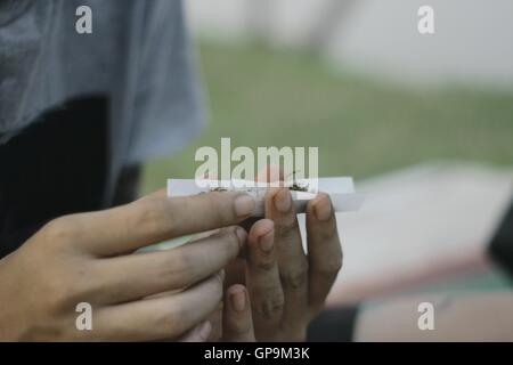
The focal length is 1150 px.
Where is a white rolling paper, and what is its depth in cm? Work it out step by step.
Location: (259, 191)
Edges: (168, 186), (361, 195)
Apparent size = √((361 − 168)² + (195 − 186)²) = 193 px
Actual size ≈ 10.3 cm
Depth = focal length × actual size ÷ apparent size = 1150 × 10.3 ÷ 193 = 61.4 cm
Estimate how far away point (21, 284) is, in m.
0.56
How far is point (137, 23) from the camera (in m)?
0.73
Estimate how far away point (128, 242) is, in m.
0.55
